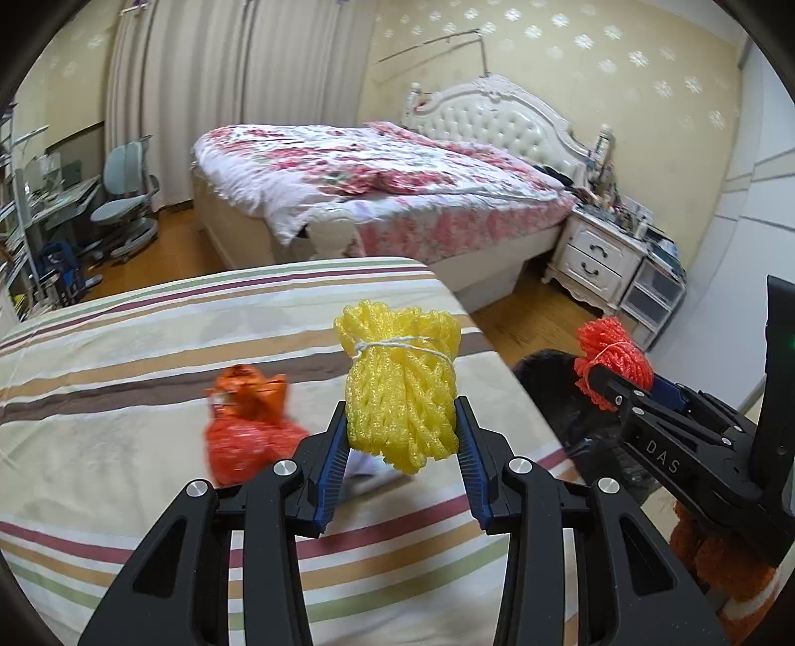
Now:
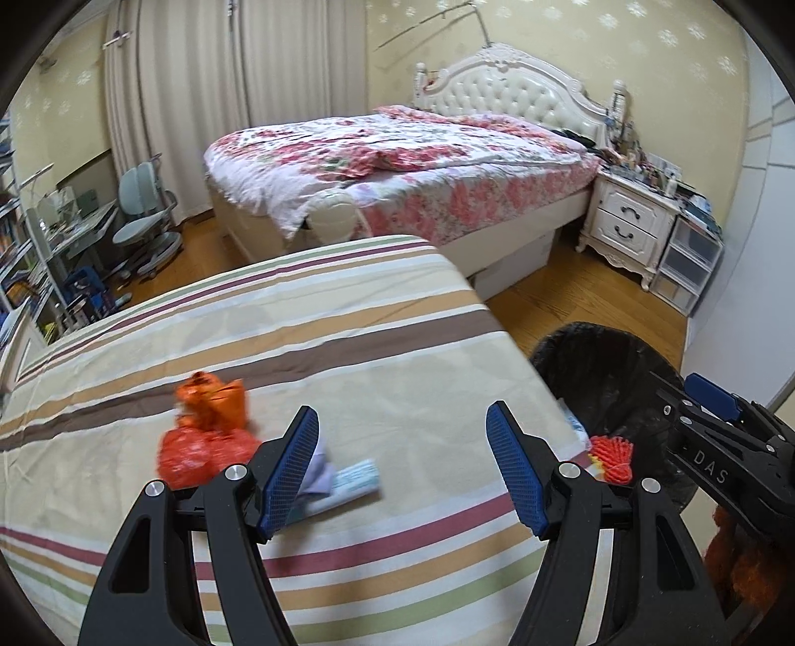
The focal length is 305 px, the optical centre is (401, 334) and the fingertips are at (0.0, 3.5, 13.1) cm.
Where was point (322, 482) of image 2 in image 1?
[367, 465]
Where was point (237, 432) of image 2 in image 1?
[286, 422]
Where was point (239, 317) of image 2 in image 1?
[259, 316]
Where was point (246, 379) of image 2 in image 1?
[286, 375]
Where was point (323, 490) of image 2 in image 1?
[369, 472]
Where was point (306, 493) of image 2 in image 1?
[353, 475]
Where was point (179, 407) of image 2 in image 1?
[217, 397]
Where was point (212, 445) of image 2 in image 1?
[268, 433]
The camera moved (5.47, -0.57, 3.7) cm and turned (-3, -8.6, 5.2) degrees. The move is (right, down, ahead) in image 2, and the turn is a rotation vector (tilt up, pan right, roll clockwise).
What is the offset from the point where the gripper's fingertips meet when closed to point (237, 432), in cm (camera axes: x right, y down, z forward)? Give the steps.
In image 1: (286, 422)
Lens distortion: too large to triangulate
Depth ≈ 15.1 cm
Right of the camera ≈ -9.5 cm
Down from the camera ≈ 5.6 cm
Offset = (right, down, depth) - fingertips = (-9.5, 5.6, 15.1) - (0.0, 3.5, 13.1) = (-9.5, 2.1, 2.0) cm
Between the fingers? no
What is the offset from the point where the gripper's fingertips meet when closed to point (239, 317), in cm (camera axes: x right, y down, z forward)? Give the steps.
In image 1: (259, 316)
Lens distortion: too large to triangulate
Depth ≈ 26.1 cm
Right of the camera ≈ -15.5 cm
Down from the camera ≈ -1.6 cm
Offset = (right, down, depth) - fingertips = (-15.5, -1.6, 26.1) - (0.0, 3.5, 13.1) = (-15.5, -5.1, 13.0) cm
Between the fingers? no
